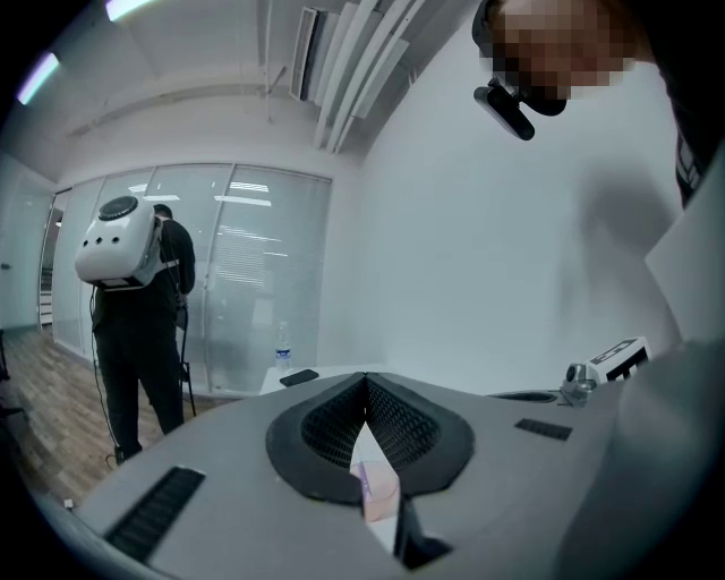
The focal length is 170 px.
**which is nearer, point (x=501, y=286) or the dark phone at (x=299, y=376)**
Closer: point (x=501, y=286)

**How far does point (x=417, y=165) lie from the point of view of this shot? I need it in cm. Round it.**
Close to 78 cm.

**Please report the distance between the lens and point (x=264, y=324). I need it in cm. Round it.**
Roughly 143 cm from the viewpoint.

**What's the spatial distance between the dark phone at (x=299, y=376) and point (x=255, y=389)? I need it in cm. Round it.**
Estimated: 127 cm.

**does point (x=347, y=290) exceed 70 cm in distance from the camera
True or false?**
true

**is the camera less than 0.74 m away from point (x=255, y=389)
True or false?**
false

